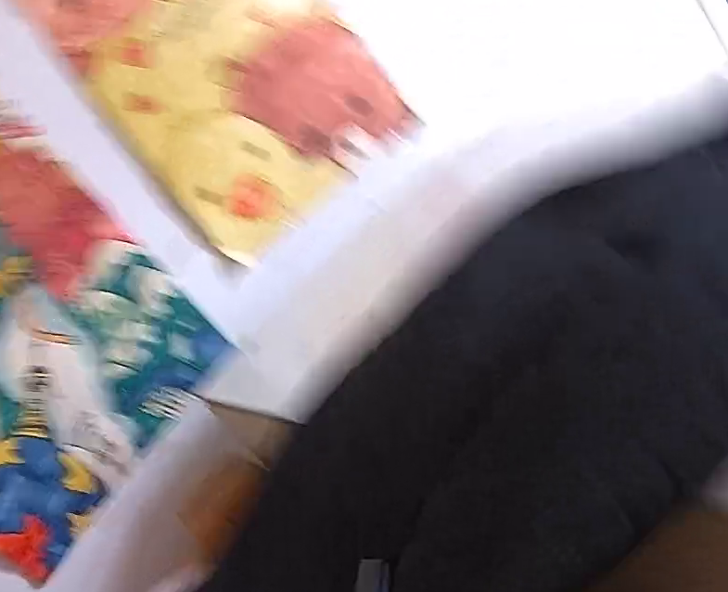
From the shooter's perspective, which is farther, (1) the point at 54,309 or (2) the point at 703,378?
(1) the point at 54,309

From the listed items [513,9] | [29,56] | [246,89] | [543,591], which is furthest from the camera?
[513,9]

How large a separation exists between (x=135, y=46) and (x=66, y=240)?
6.40 inches

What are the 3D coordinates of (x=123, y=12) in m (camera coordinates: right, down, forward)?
(-0.192, -0.238, 0.386)

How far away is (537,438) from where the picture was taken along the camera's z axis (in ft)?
0.388

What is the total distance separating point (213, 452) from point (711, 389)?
371 millimetres

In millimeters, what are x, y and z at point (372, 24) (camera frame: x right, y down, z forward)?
(3, -268, 508)

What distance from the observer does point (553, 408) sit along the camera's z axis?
12.1 cm

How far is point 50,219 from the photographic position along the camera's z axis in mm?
362

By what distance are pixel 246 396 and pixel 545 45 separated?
1.858 ft

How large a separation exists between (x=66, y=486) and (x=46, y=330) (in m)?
0.113

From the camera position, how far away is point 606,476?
0.341 feet

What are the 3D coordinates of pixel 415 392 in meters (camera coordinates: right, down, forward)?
(0.015, 0.028, 0.163)

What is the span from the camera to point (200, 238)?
417mm

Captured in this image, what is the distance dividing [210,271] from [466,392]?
31.0 centimetres

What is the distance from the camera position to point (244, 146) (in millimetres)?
438

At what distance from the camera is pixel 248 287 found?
43.4cm

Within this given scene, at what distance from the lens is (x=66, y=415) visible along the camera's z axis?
0.359 m

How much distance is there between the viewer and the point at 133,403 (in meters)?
0.384

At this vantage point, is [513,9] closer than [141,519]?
No

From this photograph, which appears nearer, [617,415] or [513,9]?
[617,415]

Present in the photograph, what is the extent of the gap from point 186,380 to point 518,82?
0.479 metres

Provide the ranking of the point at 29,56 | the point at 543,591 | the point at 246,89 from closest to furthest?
the point at 543,591, the point at 29,56, the point at 246,89
